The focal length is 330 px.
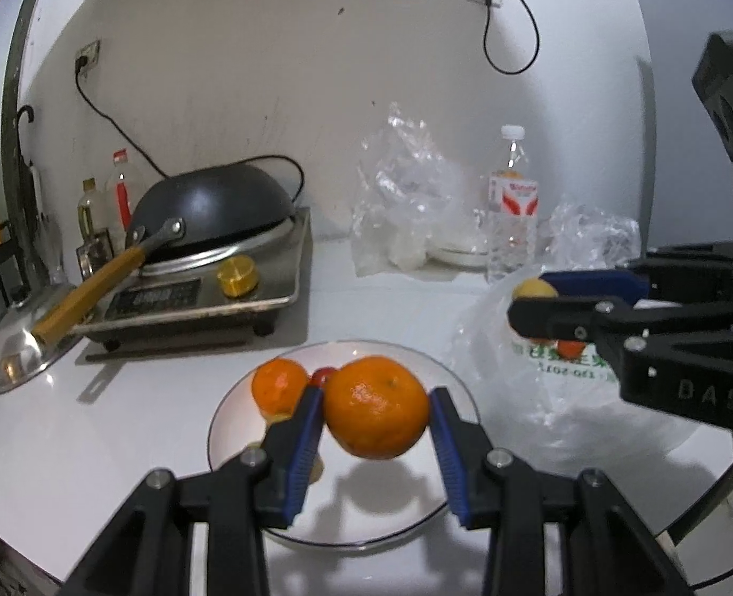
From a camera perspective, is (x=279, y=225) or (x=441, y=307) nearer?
(x=441, y=307)

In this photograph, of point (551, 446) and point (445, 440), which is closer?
point (445, 440)

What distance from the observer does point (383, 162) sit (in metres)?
0.437

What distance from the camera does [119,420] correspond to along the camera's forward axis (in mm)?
224

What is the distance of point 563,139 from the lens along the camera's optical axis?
0.647m

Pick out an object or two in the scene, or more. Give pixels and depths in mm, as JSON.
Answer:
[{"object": "white plate", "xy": [407, 509], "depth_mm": 155}]

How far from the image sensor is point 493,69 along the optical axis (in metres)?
0.574

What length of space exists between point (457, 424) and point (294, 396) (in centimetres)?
14.6

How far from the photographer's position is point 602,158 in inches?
26.26

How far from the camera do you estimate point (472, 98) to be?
1.991ft

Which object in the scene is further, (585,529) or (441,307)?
(441,307)

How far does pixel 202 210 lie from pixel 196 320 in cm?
17.1

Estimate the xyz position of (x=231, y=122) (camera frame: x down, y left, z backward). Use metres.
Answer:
(-0.380, 0.289, -0.588)

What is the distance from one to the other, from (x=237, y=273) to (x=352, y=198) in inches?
18.12

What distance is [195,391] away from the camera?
0.269m

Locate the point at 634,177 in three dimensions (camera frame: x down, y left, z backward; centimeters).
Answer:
(-38.1, -80.6, -68.9)

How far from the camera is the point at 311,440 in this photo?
9.3 cm

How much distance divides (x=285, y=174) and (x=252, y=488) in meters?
0.680
